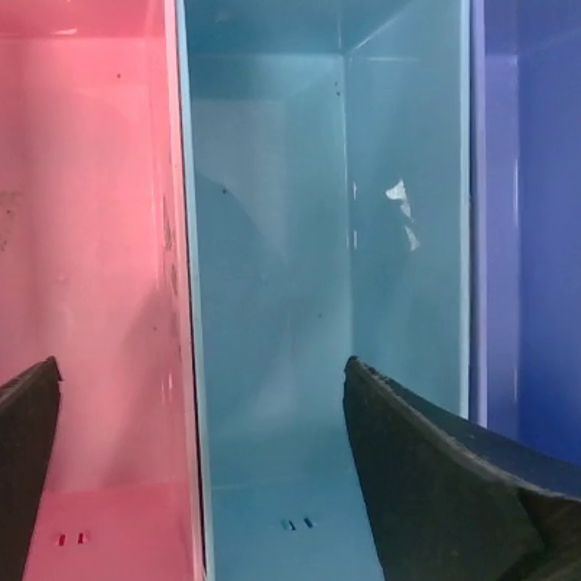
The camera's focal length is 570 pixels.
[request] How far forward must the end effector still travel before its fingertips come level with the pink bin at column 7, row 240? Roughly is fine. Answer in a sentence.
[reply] Along where the gripper points, the separation between its tips and the pink bin at column 7, row 240 is 63 mm.
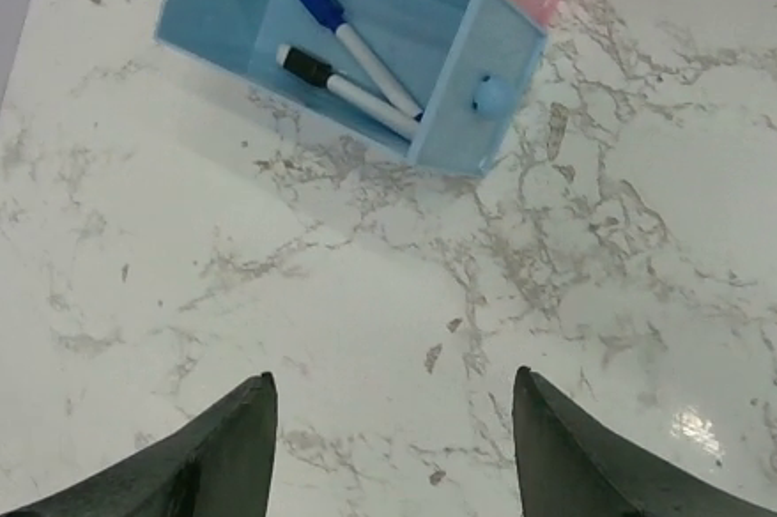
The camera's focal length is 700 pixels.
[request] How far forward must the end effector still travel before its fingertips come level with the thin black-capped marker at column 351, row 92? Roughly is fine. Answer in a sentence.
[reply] Along where the gripper points, the separation between its tips and the thin black-capped marker at column 351, row 92 is 229 mm.
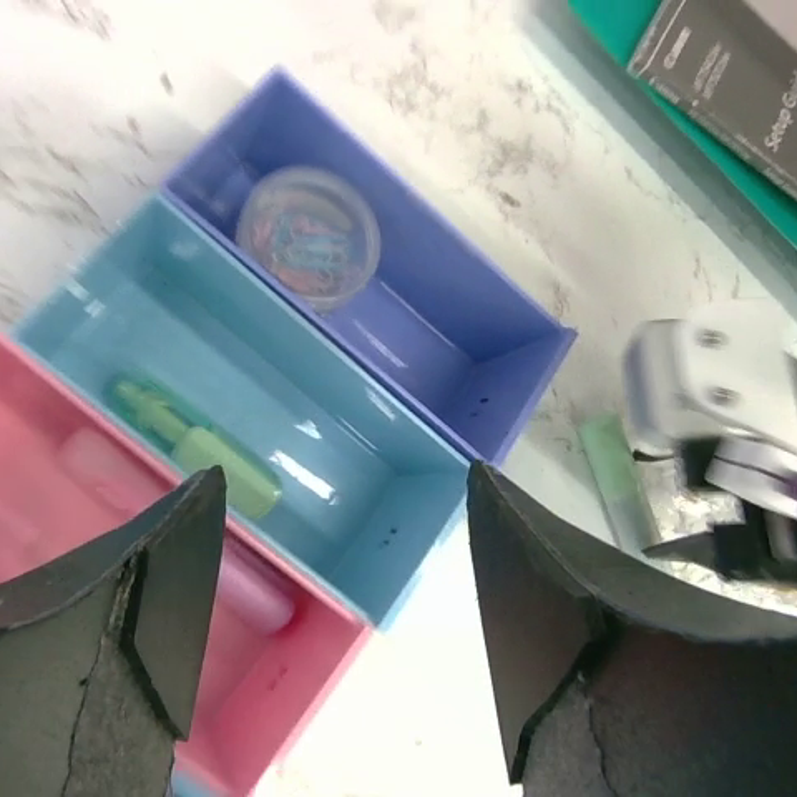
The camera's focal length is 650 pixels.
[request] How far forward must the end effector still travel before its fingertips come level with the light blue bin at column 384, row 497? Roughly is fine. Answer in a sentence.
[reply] Along where the gripper points, the separation between its tips and the light blue bin at column 384, row 497 is 86 mm.
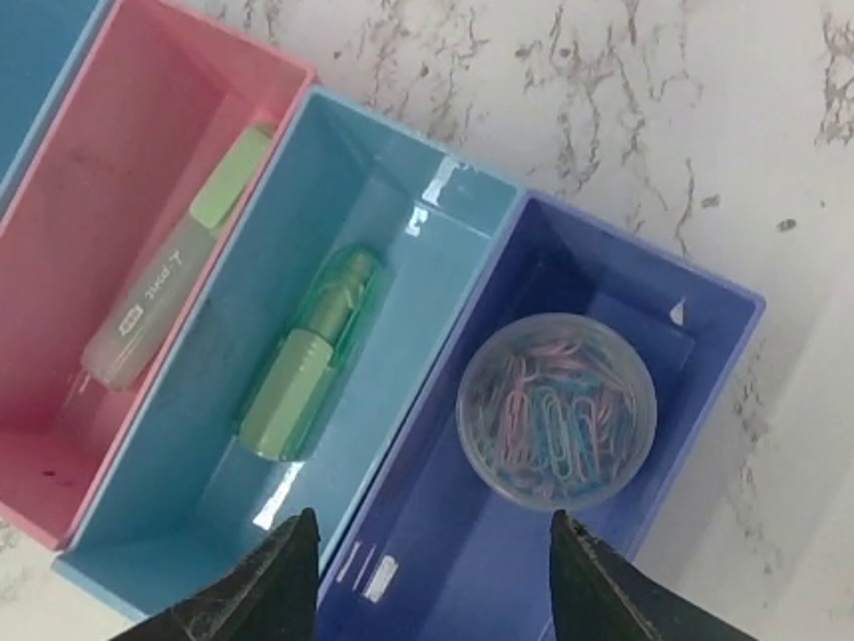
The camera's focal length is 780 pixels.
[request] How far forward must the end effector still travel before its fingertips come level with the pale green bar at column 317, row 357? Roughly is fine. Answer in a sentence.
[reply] Along where the gripper points, the separation between its tips and the pale green bar at column 317, row 357 is 124 mm.
